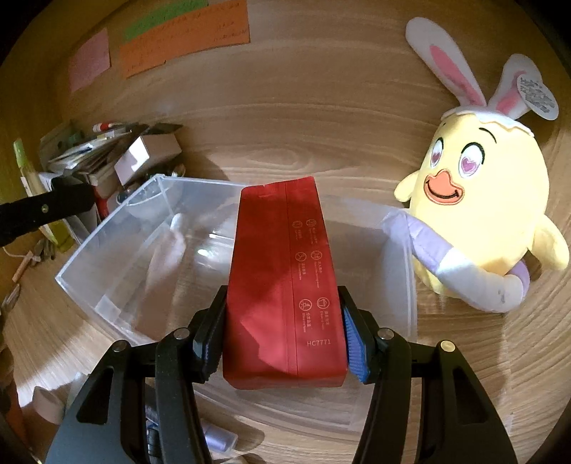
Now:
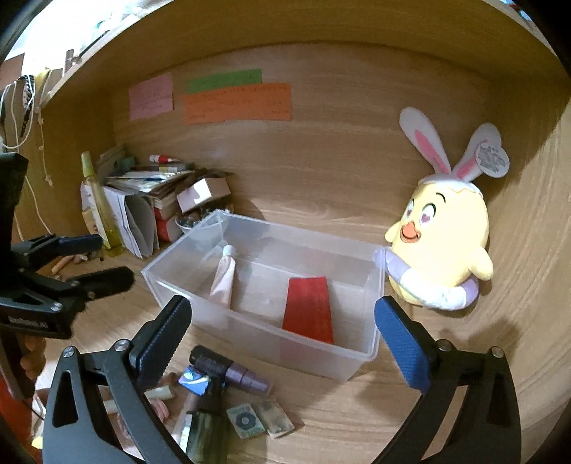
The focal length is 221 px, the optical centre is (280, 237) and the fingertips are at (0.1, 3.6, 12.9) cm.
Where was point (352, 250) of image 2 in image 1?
[352, 214]
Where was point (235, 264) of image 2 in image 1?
[185, 248]
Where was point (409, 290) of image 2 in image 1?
[450, 284]
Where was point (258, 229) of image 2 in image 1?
[220, 194]
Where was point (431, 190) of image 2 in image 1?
[471, 123]
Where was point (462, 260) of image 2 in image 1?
[521, 235]
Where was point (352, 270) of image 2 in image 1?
[353, 245]
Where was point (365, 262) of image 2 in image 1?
[371, 233]
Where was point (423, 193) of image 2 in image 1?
[459, 128]
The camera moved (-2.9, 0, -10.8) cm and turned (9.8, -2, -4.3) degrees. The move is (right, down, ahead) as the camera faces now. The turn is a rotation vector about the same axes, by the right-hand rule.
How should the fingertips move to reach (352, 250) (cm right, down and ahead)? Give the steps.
Match in image 1: (352, 214)
Lens distortion: small
With the camera's turn undone = (352, 214) rotated by (-9.8, 2, 4.3) degrees = (361, 258)
Parallax in x = 361 - 352 = 9 px, too small to triangulate
Estimated depth ≈ 28.4 cm
Right of the camera ≈ 9.6 cm
Down from the camera ≈ 1.7 cm
From the fingertips = (right, down, depth) - fingertips = (9.6, 1.7, 28.4) - (0.1, 3.6, 12.9) = (9.5, -1.9, 15.5) cm
Would closing now pinch that exact spot? no
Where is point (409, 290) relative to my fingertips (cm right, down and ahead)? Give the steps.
Match in image 1: (450, 284)
Lens distortion: too large to triangulate
Estimated depth ≈ 21.0 cm
Right of the camera ≈ 14.3 cm
Down from the camera ≈ 5.8 cm
From the fingertips = (right, down, depth) - fingertips = (14.3, 5.8, 21.0) - (0.1, 3.6, 12.9) = (14.2, 2.2, 8.1) cm
Would closing now pinch that exact spot? no
